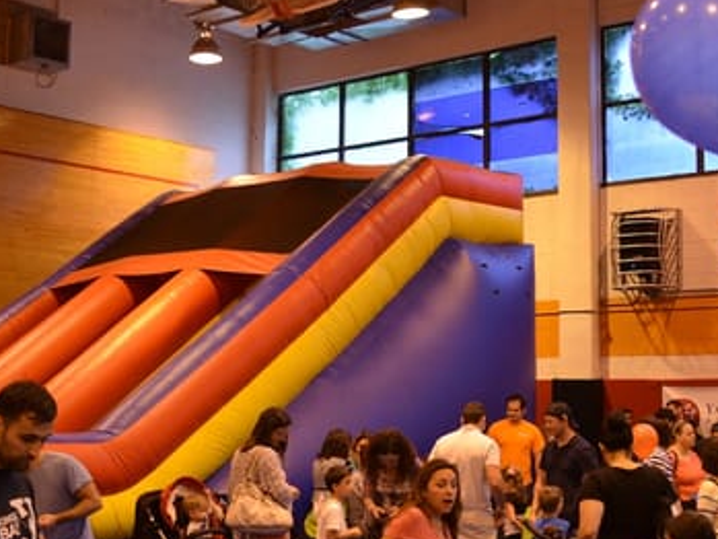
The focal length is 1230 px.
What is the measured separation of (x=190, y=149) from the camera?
15839 mm

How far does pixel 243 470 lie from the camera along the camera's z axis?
6824 mm

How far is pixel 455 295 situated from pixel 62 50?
6072mm

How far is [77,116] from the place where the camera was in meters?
15.0

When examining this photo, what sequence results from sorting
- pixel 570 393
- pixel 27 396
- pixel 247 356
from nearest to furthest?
pixel 27 396, pixel 247 356, pixel 570 393

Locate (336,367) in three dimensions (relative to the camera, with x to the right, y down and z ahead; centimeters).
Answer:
(-17, 73, 931)

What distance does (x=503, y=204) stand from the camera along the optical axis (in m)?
11.4

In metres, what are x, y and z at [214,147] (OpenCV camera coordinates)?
(-1.94, -1.66, 16.77)

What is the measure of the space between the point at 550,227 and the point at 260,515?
8267 millimetres

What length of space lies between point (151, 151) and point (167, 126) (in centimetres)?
88

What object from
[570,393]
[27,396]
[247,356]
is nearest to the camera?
[27,396]

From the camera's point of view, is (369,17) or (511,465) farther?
(369,17)

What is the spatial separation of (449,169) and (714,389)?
4150mm

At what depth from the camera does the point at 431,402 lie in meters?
9.92

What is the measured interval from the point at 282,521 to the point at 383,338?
3.16 m

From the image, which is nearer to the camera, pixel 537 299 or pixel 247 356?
pixel 247 356

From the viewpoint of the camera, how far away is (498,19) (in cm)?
1501

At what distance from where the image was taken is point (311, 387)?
9.08 meters

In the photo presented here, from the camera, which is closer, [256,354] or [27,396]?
[27,396]

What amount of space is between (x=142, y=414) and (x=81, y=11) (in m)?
8.37

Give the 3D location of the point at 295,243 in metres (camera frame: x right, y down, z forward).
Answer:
(-0.53, -0.22, 10.38)

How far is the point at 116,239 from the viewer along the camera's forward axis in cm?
1190

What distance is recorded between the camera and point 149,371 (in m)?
9.28
